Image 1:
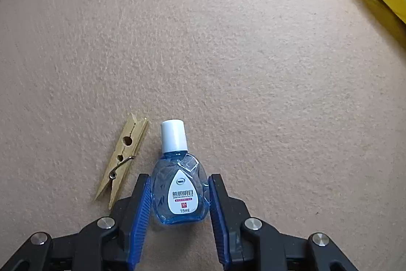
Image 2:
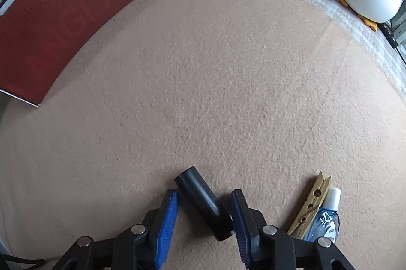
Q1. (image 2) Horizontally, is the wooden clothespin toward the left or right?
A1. right

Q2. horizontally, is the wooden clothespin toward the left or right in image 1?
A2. left

